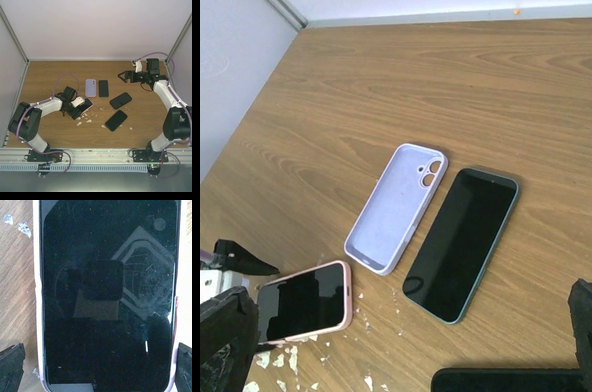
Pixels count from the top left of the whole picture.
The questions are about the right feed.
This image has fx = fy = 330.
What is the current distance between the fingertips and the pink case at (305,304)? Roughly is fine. ~0.33 m
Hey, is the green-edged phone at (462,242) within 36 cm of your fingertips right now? yes
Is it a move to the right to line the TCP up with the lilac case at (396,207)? no
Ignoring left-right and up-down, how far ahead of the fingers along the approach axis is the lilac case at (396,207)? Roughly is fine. ~0.26 m
